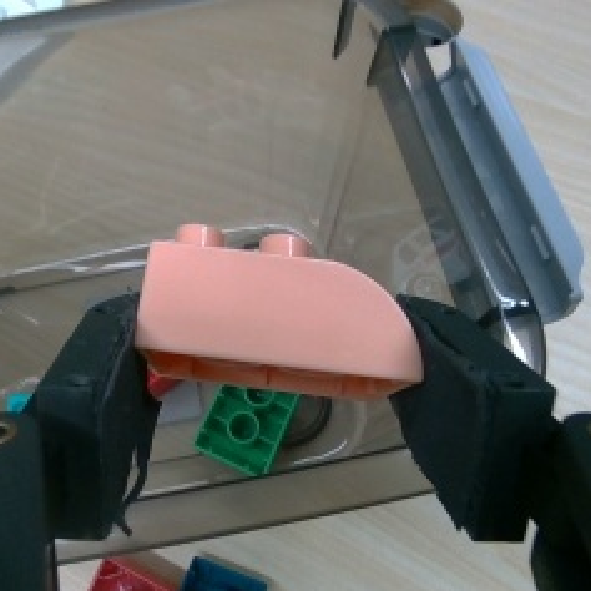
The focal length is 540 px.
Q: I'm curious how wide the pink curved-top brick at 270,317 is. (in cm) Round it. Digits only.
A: 3
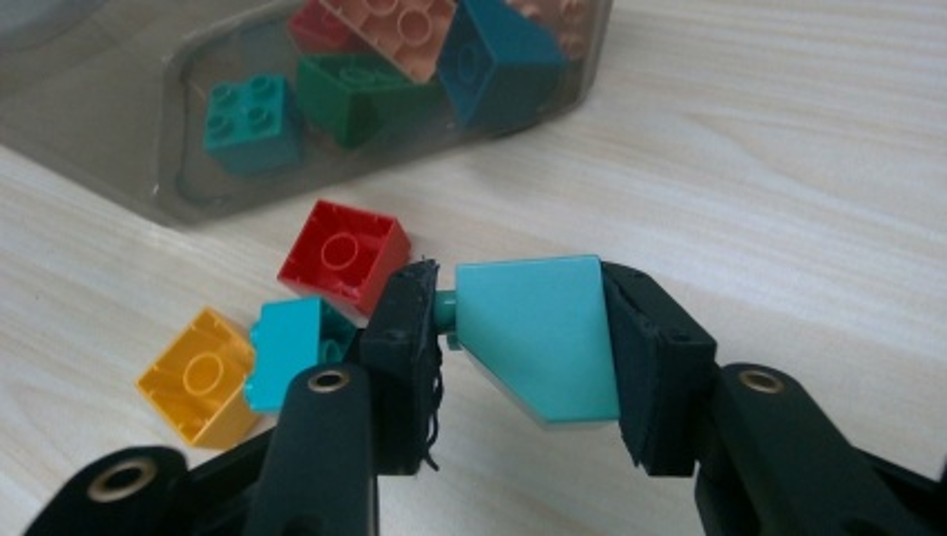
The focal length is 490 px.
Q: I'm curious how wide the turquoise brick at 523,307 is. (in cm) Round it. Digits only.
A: 3
